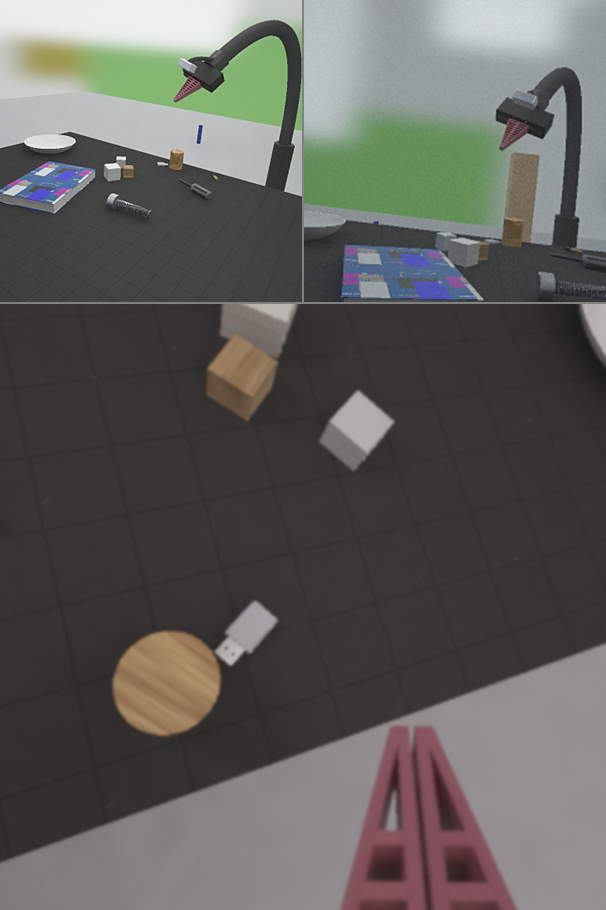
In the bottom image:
estimated depth of the block @ (356, 429) (millimetres): 333
depth at the USB stick @ (245, 633) (millimetres): 324
camera depth of the cylinder @ (165, 682) (millimetres): 262
depth reading for the cube @ (240, 377) (millimetres): 323
distant one of the spot at (225, 831), the spot at (209, 497): spot at (225, 831)
the block @ (356, 429) → the cylinder @ (165, 682) length (millimetres): 187
